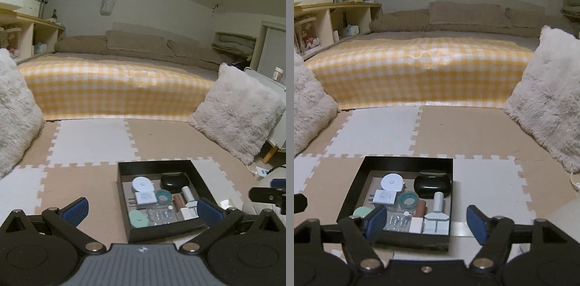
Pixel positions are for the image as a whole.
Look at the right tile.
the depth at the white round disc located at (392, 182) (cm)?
About 42.6 cm from the camera.
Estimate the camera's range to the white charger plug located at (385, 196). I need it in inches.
Its depth is about 15.4 in.
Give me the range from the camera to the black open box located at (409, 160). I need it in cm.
41.7 cm from the camera.
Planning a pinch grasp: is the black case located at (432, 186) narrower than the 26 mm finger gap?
Nope
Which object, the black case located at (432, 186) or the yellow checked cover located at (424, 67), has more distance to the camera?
The yellow checked cover is deeper.
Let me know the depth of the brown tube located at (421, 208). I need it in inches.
I'd say 14.5 in.
